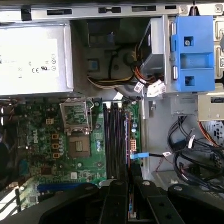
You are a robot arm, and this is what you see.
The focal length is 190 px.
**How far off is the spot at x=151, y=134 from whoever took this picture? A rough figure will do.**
0.37 m

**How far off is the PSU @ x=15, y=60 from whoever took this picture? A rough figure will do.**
0.21 m

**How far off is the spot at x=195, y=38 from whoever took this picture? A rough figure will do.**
0.20 m

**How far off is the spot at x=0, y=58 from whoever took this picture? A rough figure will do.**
0.21 m

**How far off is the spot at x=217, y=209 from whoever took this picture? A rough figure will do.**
0.08 m

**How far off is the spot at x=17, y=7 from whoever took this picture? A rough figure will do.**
0.20 m

